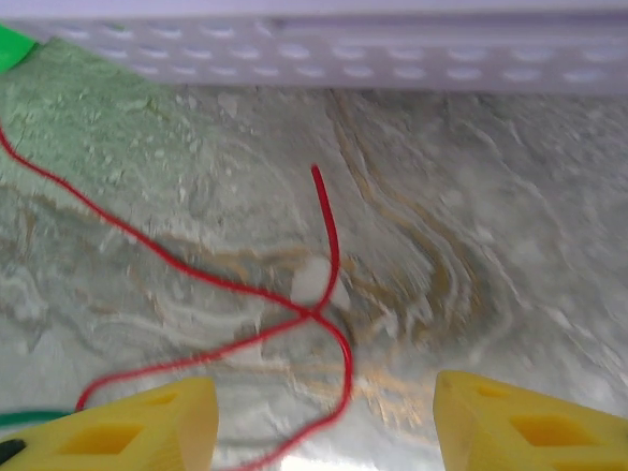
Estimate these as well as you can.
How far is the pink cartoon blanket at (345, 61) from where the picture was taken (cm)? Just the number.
Pink cartoon blanket not visible
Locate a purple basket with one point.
(406, 58)
